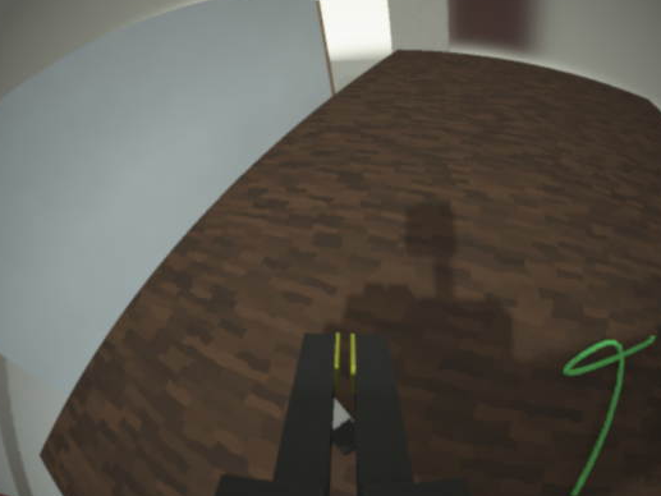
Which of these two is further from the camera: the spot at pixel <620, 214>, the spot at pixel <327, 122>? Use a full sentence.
Of the spot at pixel <620, 214> and the spot at pixel <327, 122>, the camera is farther from the spot at pixel <327, 122>.
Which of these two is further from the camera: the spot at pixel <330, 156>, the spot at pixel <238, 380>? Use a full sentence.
Of the spot at pixel <330, 156> and the spot at pixel <238, 380>, the camera is farther from the spot at pixel <330, 156>.
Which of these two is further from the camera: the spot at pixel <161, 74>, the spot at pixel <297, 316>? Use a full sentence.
Of the spot at pixel <161, 74> and the spot at pixel <297, 316>, the camera is farther from the spot at pixel <161, 74>.
